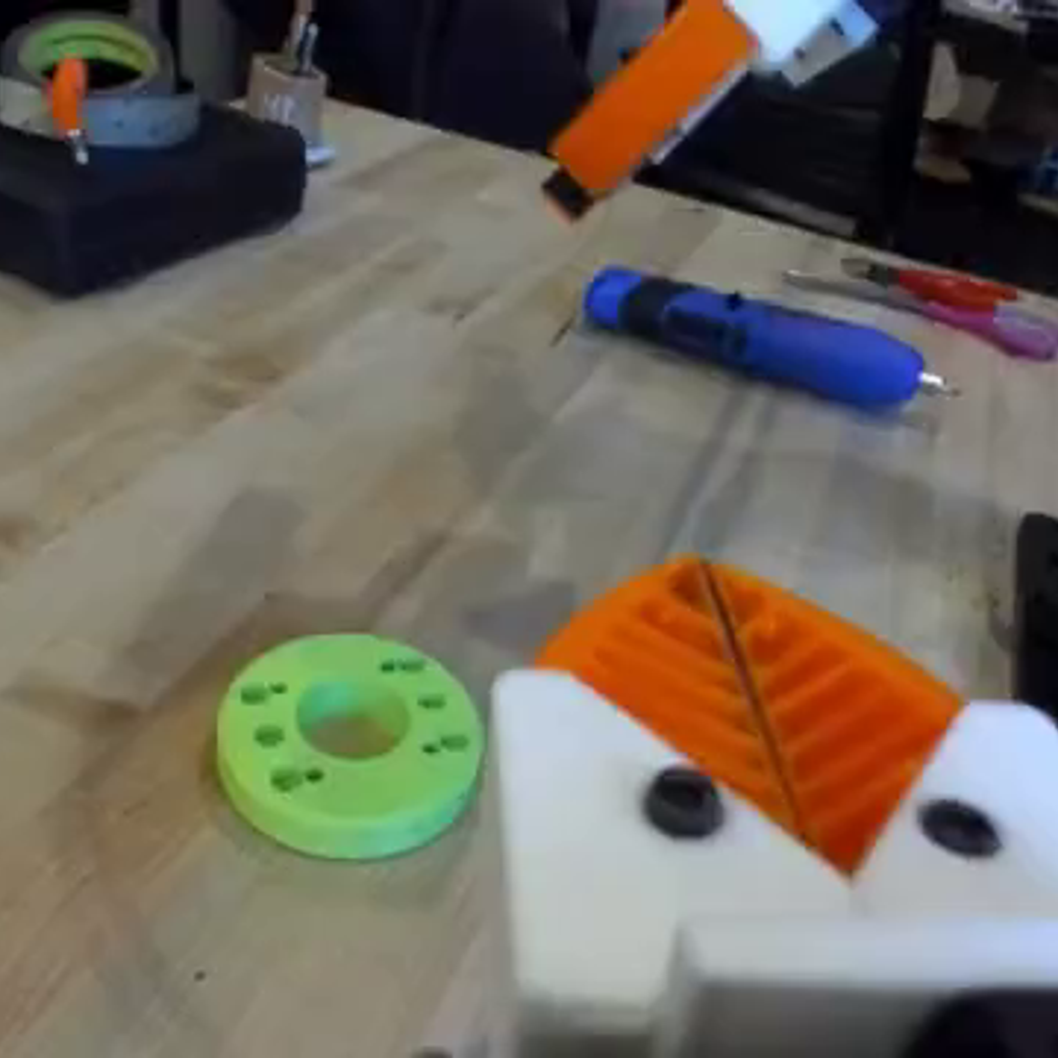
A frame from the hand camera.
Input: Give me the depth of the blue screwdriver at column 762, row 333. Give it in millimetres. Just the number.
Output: 641
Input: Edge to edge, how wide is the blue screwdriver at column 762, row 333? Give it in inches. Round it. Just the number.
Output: 2
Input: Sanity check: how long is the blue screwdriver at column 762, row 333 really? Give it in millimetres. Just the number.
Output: 209
